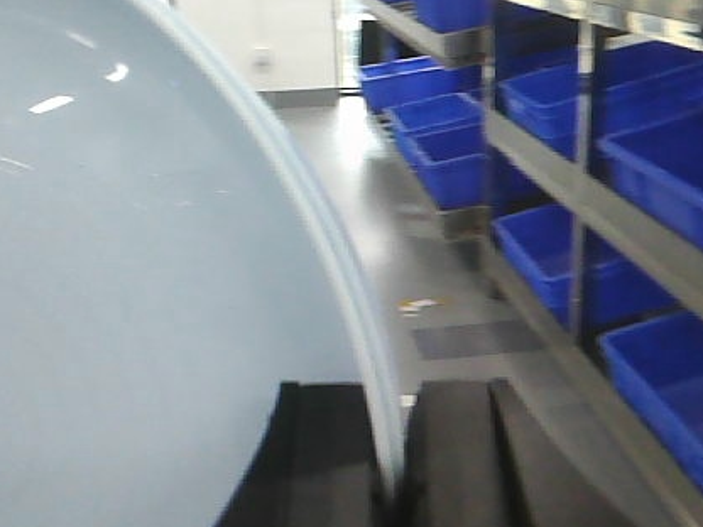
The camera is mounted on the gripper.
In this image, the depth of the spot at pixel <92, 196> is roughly 148mm.
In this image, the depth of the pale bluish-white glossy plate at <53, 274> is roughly 152mm.
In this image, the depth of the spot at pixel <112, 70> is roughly 144mm.
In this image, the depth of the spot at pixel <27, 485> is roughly 156mm.
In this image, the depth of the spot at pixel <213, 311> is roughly 143mm.
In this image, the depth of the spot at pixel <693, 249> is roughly 1330mm.
